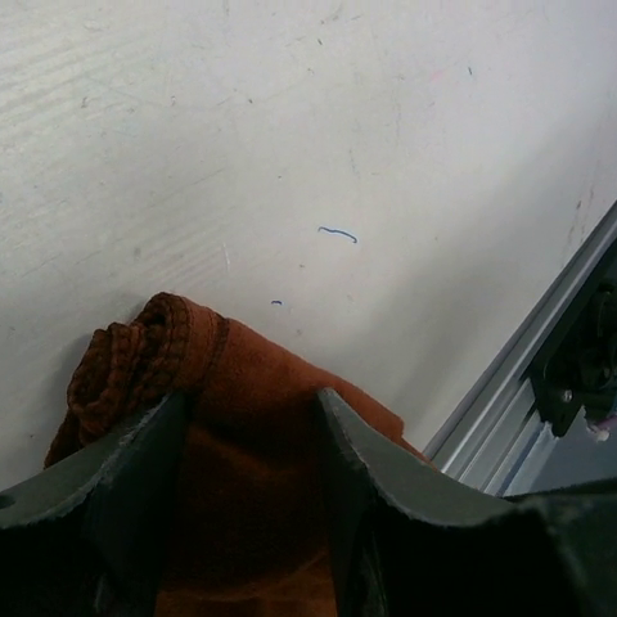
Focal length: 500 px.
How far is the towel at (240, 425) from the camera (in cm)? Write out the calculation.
True size ≈ 7.1 cm
Edge pixels: (167, 561), (282, 349)
Apparent size = √((282 − 167)² + (561 − 349)²) = 241 px
Distance = focal length × true size / apparent size = 500 × 7.1 / 241 = 14.7 cm
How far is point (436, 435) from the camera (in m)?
0.282
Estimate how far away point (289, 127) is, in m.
0.198
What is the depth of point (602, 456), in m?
0.440
